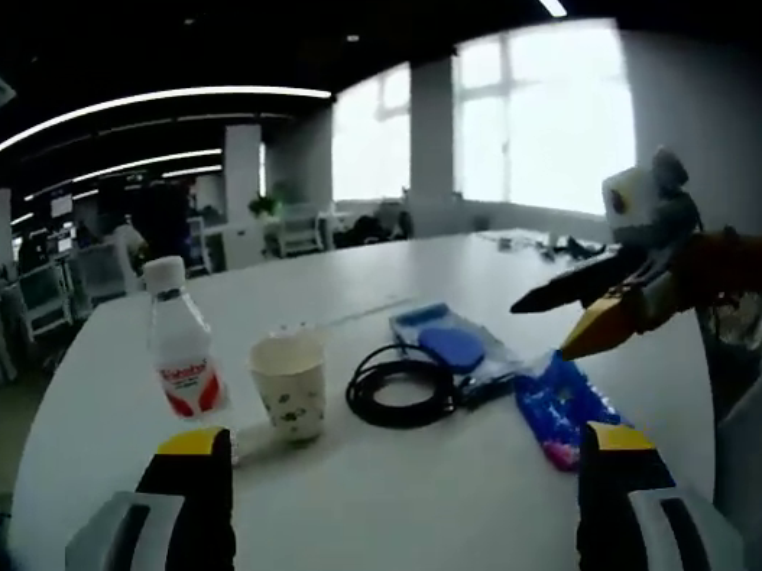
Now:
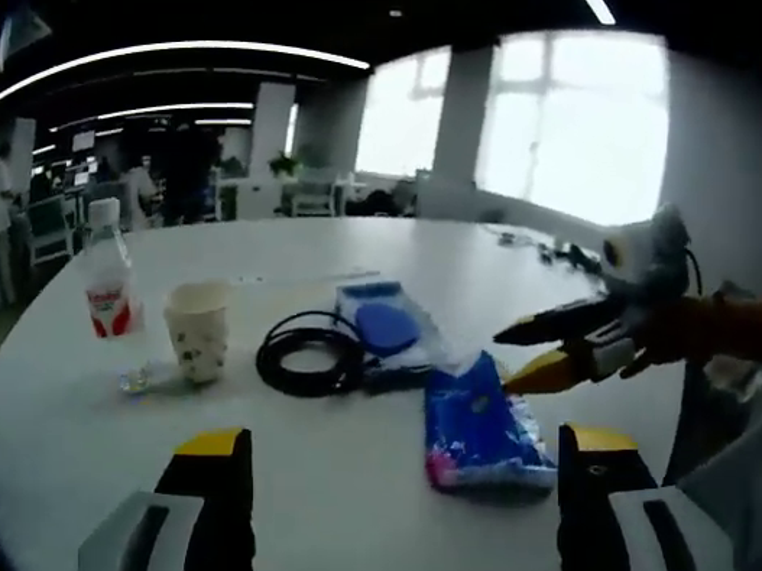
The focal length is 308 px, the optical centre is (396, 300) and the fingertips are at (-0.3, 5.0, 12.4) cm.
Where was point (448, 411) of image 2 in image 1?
[544, 408]
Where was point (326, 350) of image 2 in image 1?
[411, 380]
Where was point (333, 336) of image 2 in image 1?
[410, 365]
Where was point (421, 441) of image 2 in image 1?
[532, 439]
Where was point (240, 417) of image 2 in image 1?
[357, 462]
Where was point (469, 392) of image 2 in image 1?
[553, 388]
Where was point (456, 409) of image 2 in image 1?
[550, 405]
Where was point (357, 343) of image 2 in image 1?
[439, 367]
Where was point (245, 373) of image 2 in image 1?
[342, 420]
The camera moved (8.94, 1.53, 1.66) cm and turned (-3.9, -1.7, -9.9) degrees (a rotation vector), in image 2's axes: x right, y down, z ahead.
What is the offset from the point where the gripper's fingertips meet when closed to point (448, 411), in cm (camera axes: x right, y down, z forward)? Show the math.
Same point in image 1: (544, 408)
Lens distortion: too large to triangulate
Estimated depth ~ 25.8 cm
Right of the camera ~ 4.6 cm
Down from the camera ~ 9.8 cm
Offset = (right, down, depth) - fingertips = (4.6, 9.8, 25.8) - (-0.3, 5.0, 12.4) = (4.9, 4.8, 13.4) cm
Between the fingers? no
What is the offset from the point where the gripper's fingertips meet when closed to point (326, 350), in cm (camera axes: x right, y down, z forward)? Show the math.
Same point in image 1: (411, 380)
Lens distortion: small
With the camera's turn undone = (411, 380) rotated by (3.9, 1.7, 9.9) degrees = (408, 360)
Parallax in x = 408 - 326 = 82 px
Pixels from centre = 408 - 396 = 12 px
Depth = (focal length * move right - pixels from centre * move ahead) / parallax = (308 * 8.94 - 12 * 1.66) / 82 = (2753.52 - 19.92) / 82 = 2733.6 / 82 = 33.3 cm
Right of the camera ~ -7.9 cm
Down from the camera ~ 5.6 cm
Offset = (right, down, depth) - fingertips = (-7.9, 5.6, 33.3) - (-0.3, 5.0, 12.4) = (-7.6, 0.6, 20.9) cm
Between the fingers? no
